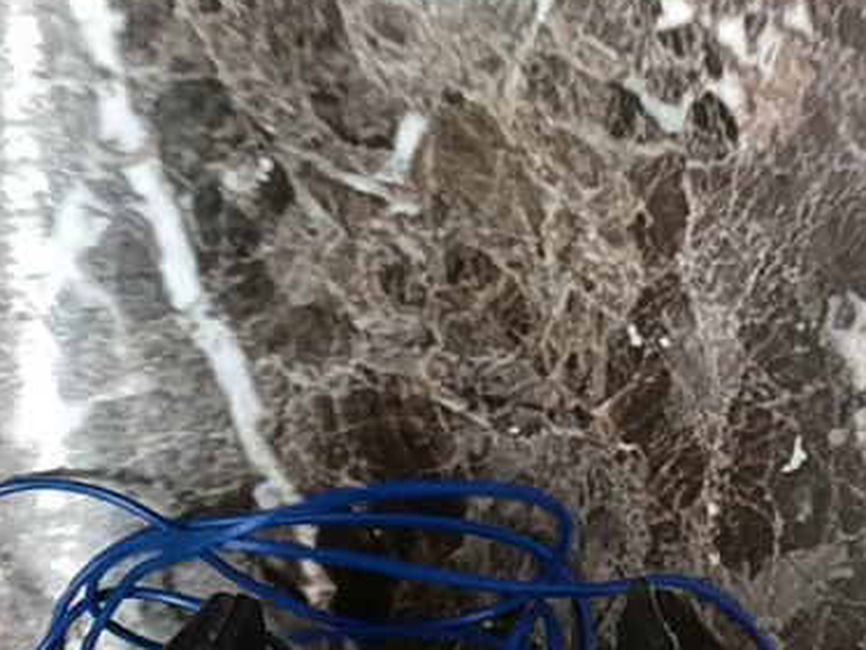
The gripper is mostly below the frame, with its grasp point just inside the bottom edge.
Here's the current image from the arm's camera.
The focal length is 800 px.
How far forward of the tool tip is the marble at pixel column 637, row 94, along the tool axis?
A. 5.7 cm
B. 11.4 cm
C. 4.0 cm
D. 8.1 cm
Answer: A.
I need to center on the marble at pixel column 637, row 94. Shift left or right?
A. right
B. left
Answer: A.
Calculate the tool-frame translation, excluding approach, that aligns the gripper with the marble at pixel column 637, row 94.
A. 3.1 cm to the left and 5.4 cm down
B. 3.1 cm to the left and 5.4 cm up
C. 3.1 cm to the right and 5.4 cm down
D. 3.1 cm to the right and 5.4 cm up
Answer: D.
